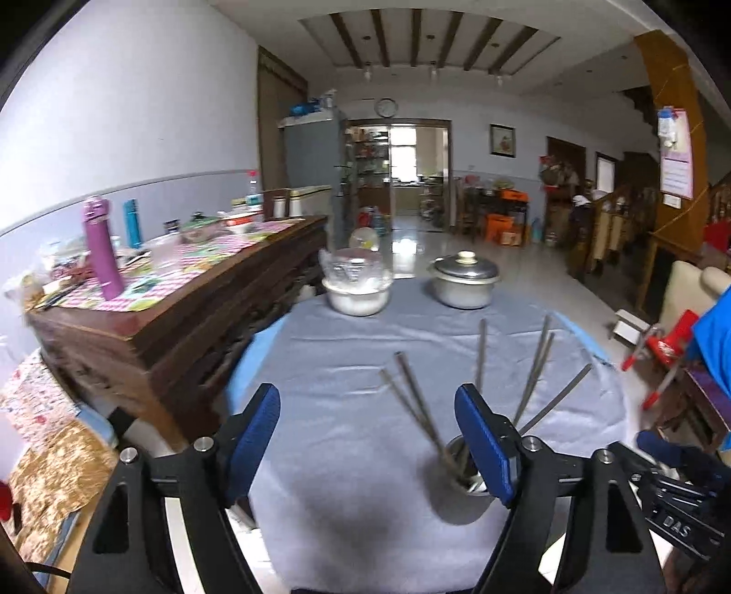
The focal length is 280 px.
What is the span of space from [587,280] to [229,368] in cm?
343.3

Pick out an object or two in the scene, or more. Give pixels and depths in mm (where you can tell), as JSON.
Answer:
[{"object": "purple bottle", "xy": [103, 247]}, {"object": "red chair", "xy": [663, 352]}, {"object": "wrapped white bowl", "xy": [357, 299], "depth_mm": 683}, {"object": "holder", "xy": [459, 466], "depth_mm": 236}, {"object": "dark wooden sideboard", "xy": [183, 315], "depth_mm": 386}, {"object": "lidded steel pot", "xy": [464, 283], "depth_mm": 683}]

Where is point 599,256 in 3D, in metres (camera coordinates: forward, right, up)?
(2.396, 2.771, 0.680)

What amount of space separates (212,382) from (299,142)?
9.882ft

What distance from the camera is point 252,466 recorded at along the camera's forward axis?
8.1 cm

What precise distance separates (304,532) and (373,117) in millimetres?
5081

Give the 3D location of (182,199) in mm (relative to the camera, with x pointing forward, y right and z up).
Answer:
(1389, -1153, 718)

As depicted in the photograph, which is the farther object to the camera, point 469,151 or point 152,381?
point 469,151

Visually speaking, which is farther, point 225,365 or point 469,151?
point 469,151

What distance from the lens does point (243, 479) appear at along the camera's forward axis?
0.238ft

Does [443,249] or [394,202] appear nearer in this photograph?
[443,249]

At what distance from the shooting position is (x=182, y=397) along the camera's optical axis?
0.383 meters

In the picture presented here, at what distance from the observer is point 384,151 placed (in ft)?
13.929

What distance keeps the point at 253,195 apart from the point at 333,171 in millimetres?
2080

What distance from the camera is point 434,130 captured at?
398.2 centimetres

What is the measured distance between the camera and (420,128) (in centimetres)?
400.9

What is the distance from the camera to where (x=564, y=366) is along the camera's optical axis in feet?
1.592

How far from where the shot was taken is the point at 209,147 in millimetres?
1535
